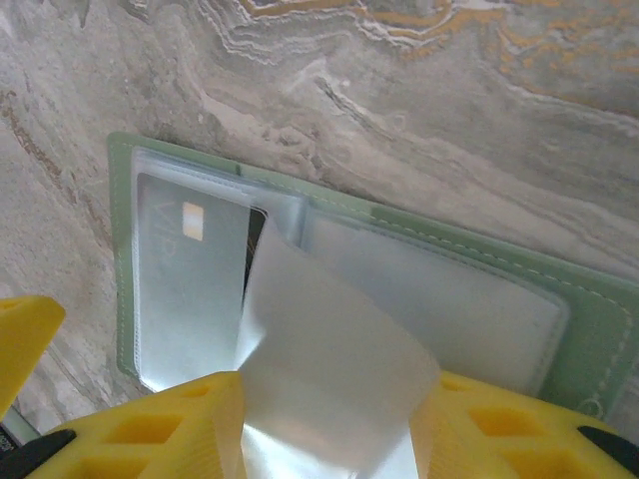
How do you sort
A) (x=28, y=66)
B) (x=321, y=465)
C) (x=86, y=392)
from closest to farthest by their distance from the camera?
(x=321, y=465) < (x=28, y=66) < (x=86, y=392)

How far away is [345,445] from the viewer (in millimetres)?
101

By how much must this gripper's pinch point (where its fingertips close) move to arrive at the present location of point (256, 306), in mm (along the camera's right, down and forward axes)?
(-19, -17, 14)

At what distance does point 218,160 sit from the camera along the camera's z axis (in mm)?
123

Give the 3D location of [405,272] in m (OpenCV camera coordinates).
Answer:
(0.021, 0.008, 0.097)

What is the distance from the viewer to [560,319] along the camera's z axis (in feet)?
0.264

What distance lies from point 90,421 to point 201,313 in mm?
64

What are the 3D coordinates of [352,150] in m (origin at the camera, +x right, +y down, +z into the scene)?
(0.008, -0.023, 0.099)

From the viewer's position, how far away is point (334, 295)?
0.099 metres

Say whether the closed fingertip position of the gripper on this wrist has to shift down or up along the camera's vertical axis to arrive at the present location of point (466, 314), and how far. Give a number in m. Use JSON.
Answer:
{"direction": "up", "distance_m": 0.018}

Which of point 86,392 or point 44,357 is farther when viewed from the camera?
point 44,357

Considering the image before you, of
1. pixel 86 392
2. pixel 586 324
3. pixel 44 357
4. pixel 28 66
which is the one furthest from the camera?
pixel 44 357

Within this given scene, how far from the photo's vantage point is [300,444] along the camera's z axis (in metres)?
0.105

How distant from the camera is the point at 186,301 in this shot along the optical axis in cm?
13.5

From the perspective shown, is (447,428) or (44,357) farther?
(44,357)

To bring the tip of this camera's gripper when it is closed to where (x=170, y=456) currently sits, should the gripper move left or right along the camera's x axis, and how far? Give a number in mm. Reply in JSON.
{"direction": "left", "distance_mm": 23}

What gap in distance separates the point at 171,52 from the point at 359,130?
0.243ft

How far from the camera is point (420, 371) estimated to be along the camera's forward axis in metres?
0.089

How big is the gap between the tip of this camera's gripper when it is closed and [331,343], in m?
0.011

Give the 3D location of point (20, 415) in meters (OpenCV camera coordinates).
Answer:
(-0.216, 0.127, 0.278)

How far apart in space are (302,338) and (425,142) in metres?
0.057

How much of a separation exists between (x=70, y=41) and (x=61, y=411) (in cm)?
21.0

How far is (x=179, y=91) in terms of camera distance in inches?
5.04

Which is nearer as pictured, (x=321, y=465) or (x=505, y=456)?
(x=505, y=456)

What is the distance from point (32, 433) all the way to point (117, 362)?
0.153m

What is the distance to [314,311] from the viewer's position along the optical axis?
100 mm

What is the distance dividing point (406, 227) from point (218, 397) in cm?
5.7
